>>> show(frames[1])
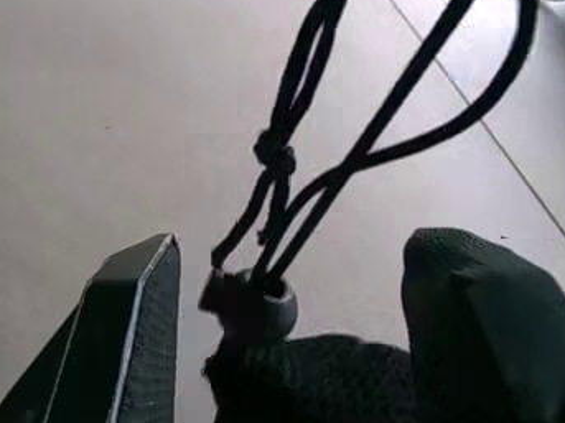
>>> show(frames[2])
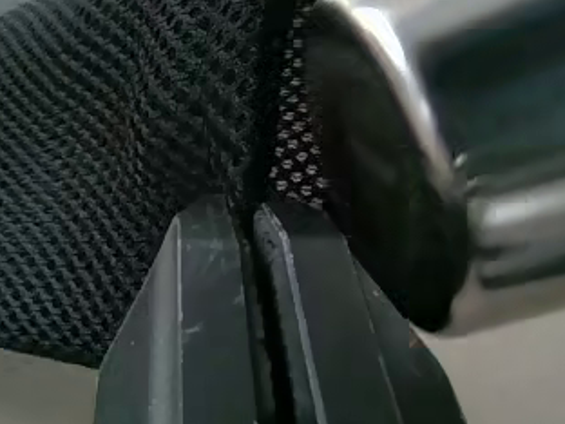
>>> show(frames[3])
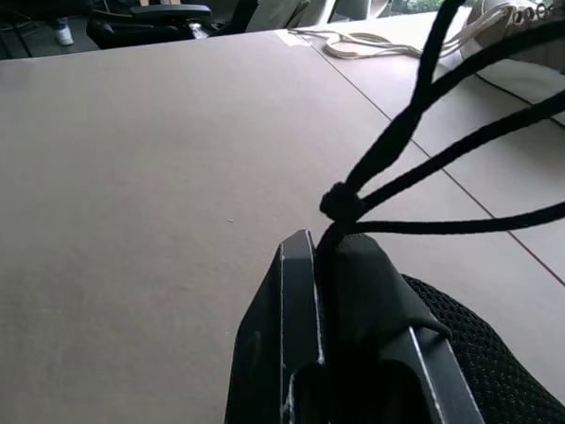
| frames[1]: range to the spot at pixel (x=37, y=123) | 11 inches |
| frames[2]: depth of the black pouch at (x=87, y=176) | 5 inches |
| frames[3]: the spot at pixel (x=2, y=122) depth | 14 inches |
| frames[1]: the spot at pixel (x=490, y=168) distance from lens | 13 inches |
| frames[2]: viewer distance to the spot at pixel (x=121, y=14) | 5 inches |
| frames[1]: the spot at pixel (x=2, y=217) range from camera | 10 inches |
